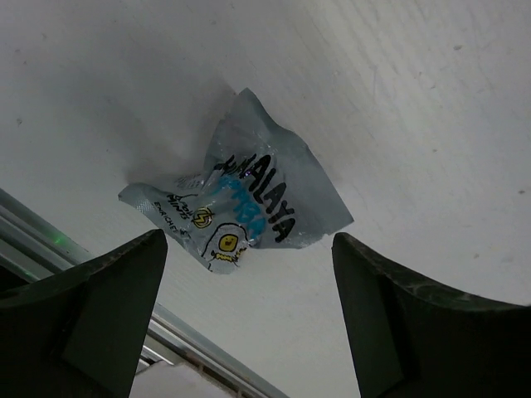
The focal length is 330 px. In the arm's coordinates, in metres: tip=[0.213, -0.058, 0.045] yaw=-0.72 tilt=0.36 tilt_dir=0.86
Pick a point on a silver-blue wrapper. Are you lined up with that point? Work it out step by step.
Silver-blue wrapper: at (241, 203)
Going straight down, the gripper lands at: (249, 215)
Error right in the picture ≈ -0.005 m
Error up in the picture ≈ 0.004 m
Picture right, in the arm's axes = (cos(yaw), sin(yaw)) = (cos(-0.72), sin(-0.72)) = (0.752, -0.659)
Picture up, in the arm's axes = (-sin(yaw), cos(yaw)) = (0.659, 0.752)
Move = error right · picture right + error up · picture up = -0.005 · (0.752, -0.659) + 0.004 · (0.659, 0.752) = (-0.001, 0.006) m
Target = tip + move = (0.213, -0.058) + (-0.001, 0.006) = (0.212, -0.052) m
Length of the move = √((-0.001)² + 0.006²) = 0.006 m
Lined up (within 0.02 m)? 0.006 < 0.02, so yes
